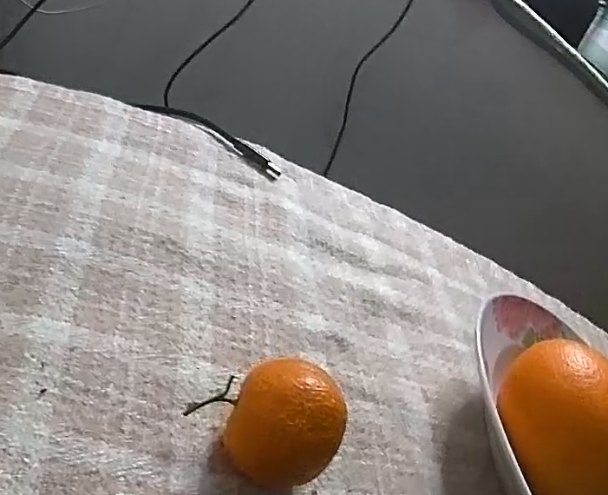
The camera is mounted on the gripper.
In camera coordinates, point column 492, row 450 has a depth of 21.1 cm.
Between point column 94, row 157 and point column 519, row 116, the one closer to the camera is point column 94, row 157.
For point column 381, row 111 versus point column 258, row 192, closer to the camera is point column 258, row 192.
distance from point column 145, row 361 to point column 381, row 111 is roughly 49.8 cm
